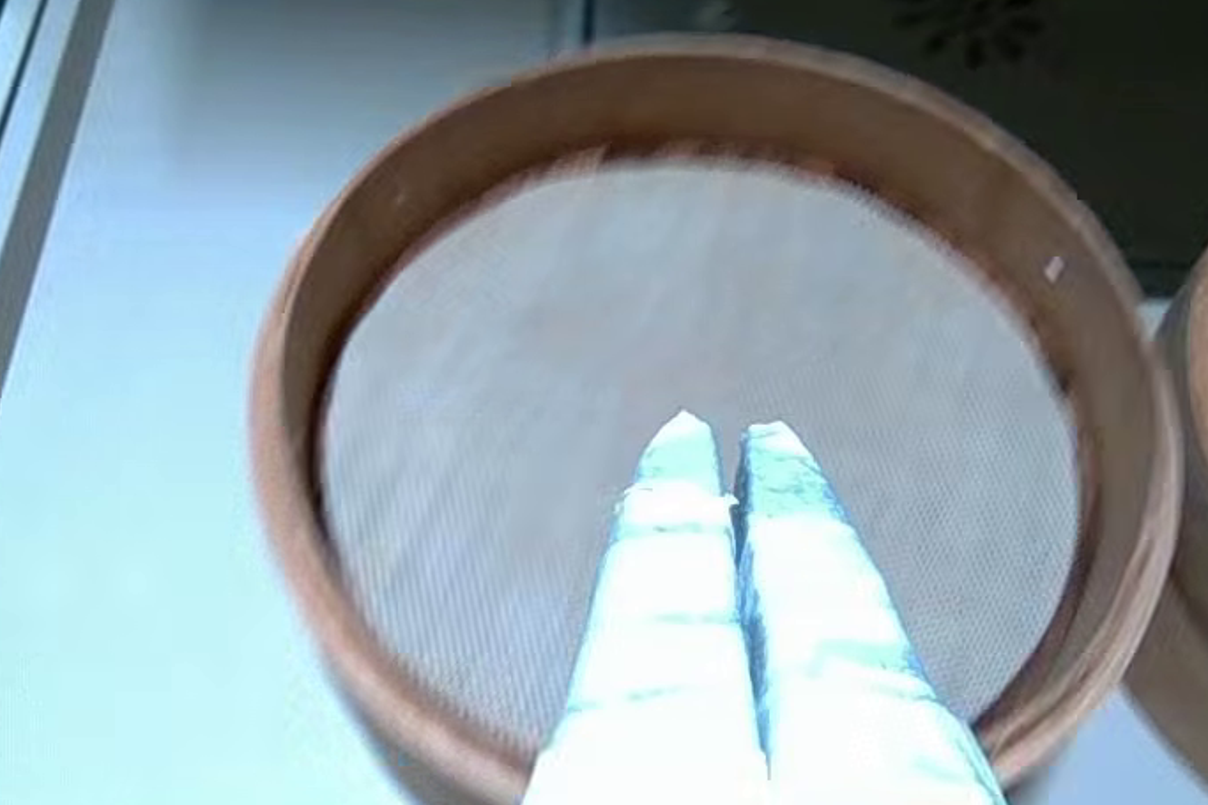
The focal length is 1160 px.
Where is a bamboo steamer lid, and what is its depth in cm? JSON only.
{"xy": [706, 225], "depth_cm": 36.0}
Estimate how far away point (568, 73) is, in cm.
35.5
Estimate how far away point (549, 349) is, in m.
0.335
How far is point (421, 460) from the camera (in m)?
0.316
